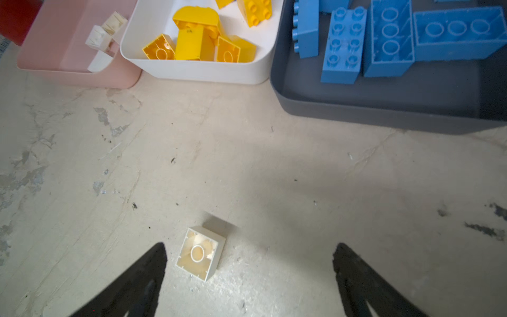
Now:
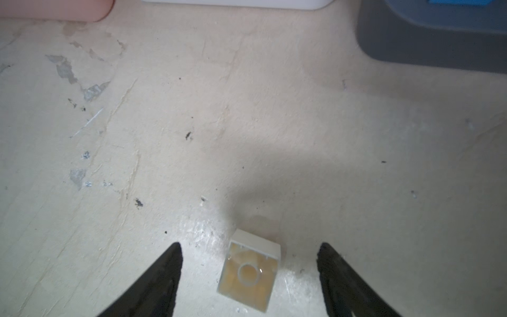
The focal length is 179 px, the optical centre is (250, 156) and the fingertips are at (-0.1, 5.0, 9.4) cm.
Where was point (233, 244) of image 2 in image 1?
[189, 231]
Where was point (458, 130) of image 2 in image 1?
[342, 160]
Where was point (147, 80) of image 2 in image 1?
[152, 124]
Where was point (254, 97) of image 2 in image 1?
[216, 136]
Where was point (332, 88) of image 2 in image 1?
[264, 131]
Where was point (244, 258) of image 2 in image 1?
[196, 242]
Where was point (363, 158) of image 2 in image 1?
[282, 177]
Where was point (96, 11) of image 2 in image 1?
[127, 82]
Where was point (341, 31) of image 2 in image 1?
[271, 97]
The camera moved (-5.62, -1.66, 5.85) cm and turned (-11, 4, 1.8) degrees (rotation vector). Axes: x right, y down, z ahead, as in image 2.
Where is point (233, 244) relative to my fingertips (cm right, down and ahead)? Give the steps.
Match in image 1: (189, 231)
Lens distortion: small
With the camera's turn undone = (189, 231) rotated by (11, -4, -1.8) degrees = (181, 196)
Parallax in x = 181 − 233 = -52 px
Pixels from centre = 181 − 250 = -69 px
Depth = (focal length × move right − pixels from centre × move ahead) ÷ parallax = (179 × (-5.62) − (-69) × 5.85) ÷ (-52) = (-1005.98 − (-403.65)) ÷ (-52) = -602.33 ÷ (-52) = 11.6 cm
Right of the camera ≈ -1.2 cm
Down from the camera ≈ 5.4 cm
From the fingertips = (right, down, depth) − fingertips = (-1.2, 5.4, 11.6) − (-0.1, 5.0, 9.4) = (-1.1, 0.4, 2.2) cm
Between the fingers? no
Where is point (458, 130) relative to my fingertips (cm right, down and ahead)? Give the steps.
Match in image 1: (342, 160)
Lens distortion: small
With the camera's turn undone = (342, 160) rotated by (11, -4, -1.8) degrees = (328, 123)
Parallax in x = 328 − 458 = -130 px
Pixels from centre = 328 − 250 = 78 px
Depth = (focal length × move right − pixels from centre × move ahead) ÷ parallax = (179 × (-5.62) − 78 × 5.85) ÷ (-130) = (-1005.98 − 456.3) ÷ (-130) = -1462.28 ÷ (-130) = 11.2 cm
Right of the camera ≈ 13.1 cm
Down from the camera ≈ -1.5 cm
From the fingertips = (right, down, depth) − fingertips = (13.1, -1.5, 11.2) − (-0.1, 5.0, 9.4) = (13.2, -6.5, 1.8) cm
Between the fingers? no
